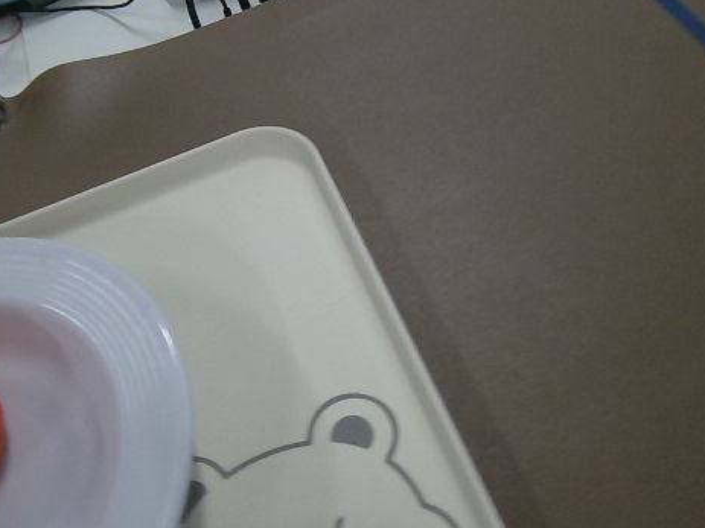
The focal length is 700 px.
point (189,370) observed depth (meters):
0.303
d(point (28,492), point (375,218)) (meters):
0.195
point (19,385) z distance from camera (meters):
0.309
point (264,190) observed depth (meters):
0.355
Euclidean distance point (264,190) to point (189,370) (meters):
0.102
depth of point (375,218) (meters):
0.339
